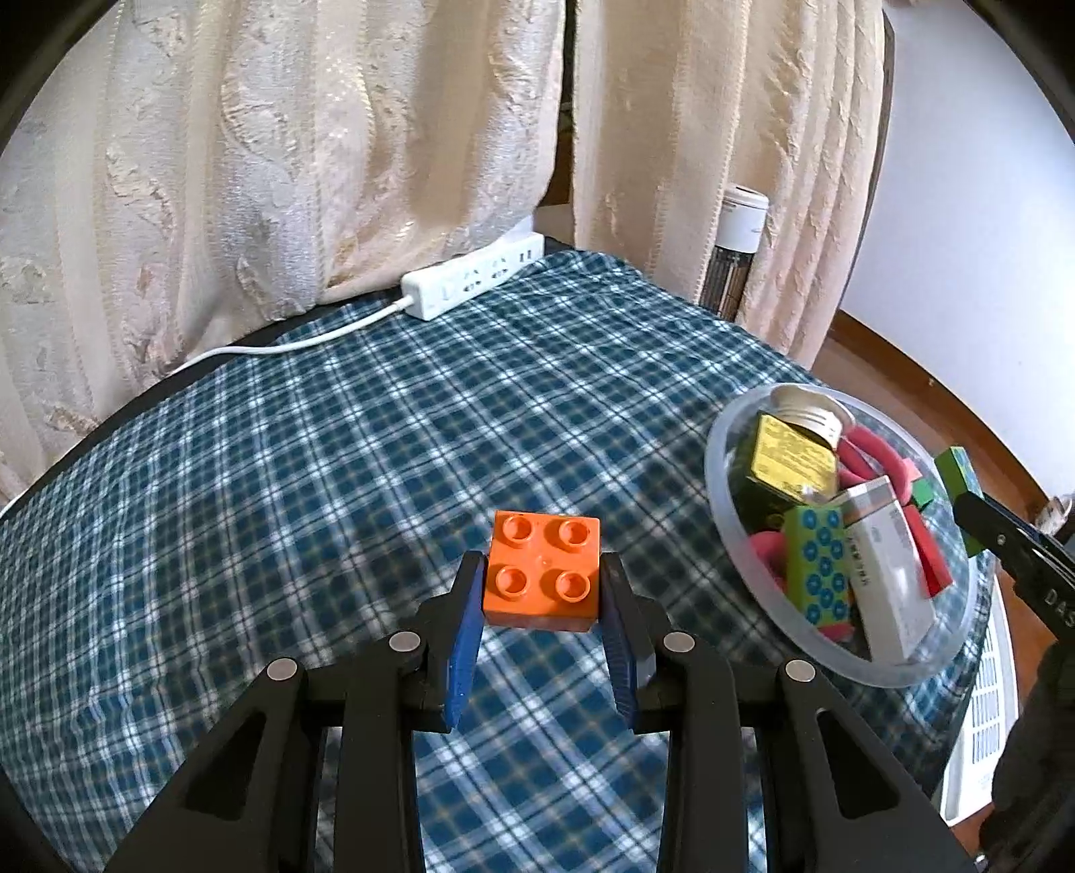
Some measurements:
Is the list [the orange brick near (x=543, y=559), the white cap near (x=744, y=207)] already sorted by image x from smallest to largest, with x growing rightward?
A: no
B: yes
B: yes
If you covered the half of the photo that doesn't show the white cap near (x=744, y=207), which half would stay visible, left or right?
A: right
B: left
A: right
Which way should the bowl near (x=737, y=422) slide to get farther from the centre of the photo, right or left?
A: right
B: left
A: right
Suppose the power strip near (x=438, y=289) and the orange brick near (x=543, y=559) traded spots. Would the power strip then be nearer the camera than the orange brick near (x=543, y=559)?
A: yes
B: no
A: yes
Where would you grab the checked cloth near (x=285, y=508), its left or right side, to pull it in toward the middle of the image?
A: left
B: right
B: right
